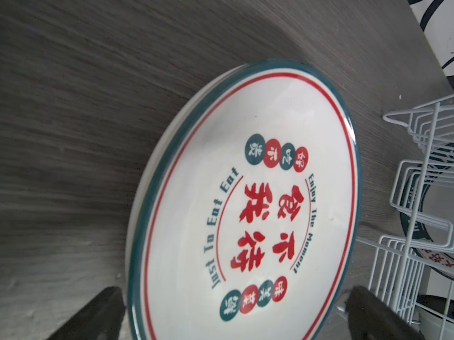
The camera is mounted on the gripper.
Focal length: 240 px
| the top plate at pixel [246, 219] ahead of fingertips along the gripper's axis | 6.3cm. |
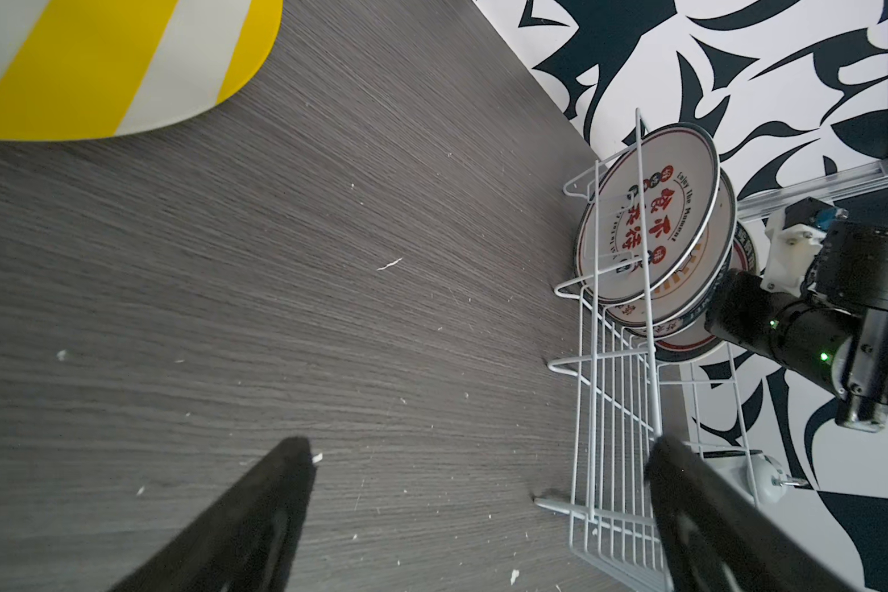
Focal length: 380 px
| the red-lettered plate at pixel [679, 149] ahead of fingertips along the gripper's axis | 34.6cm. |
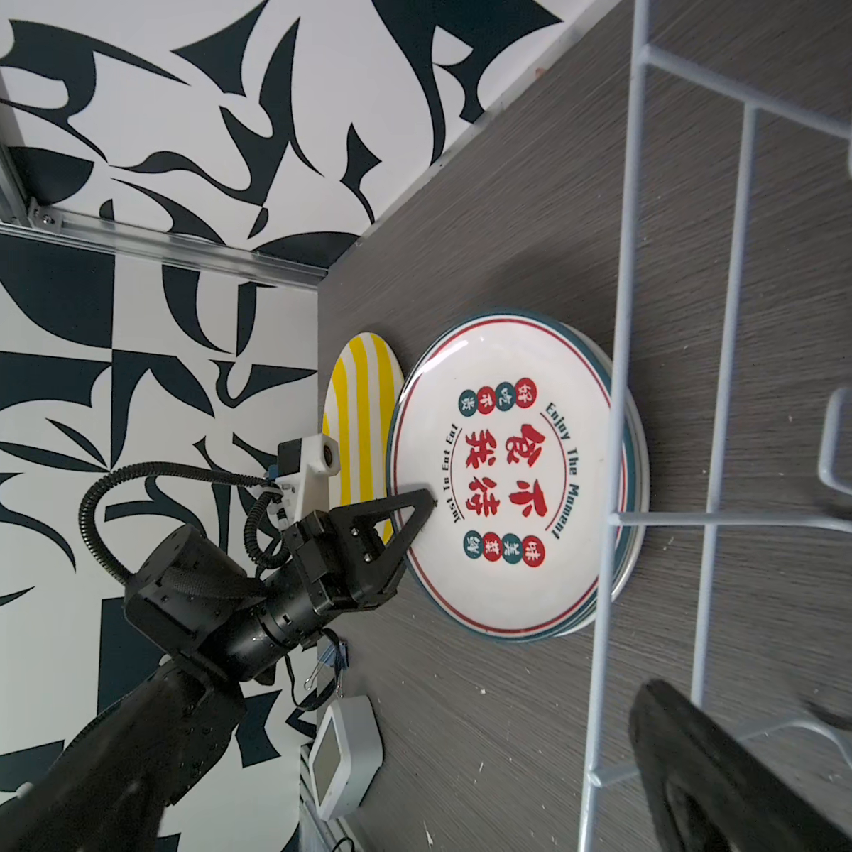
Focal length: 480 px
| the top plate at pixel [503, 406] ahead of fingertips along the gripper's axis | 23.7cm. |
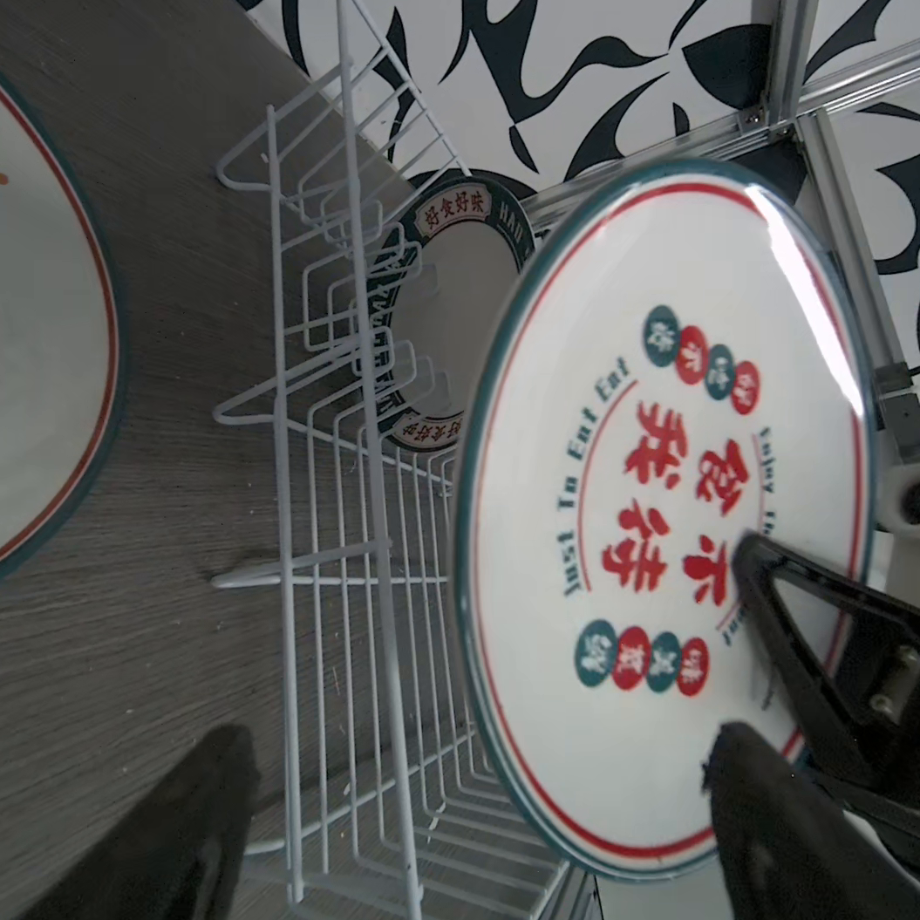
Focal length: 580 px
| the top plate at pixel [665, 421] ahead of fingertips along the gripper's axis | 10.7cm. |
